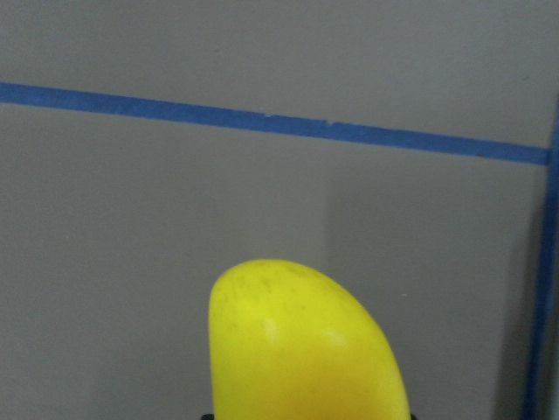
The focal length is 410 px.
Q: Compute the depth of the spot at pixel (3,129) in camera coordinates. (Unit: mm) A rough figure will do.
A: 202 millimetres.
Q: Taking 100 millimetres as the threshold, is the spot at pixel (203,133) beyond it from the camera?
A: Yes.
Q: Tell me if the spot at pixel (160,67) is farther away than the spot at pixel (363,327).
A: Yes.
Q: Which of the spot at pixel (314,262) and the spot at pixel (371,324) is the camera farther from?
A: The spot at pixel (314,262).
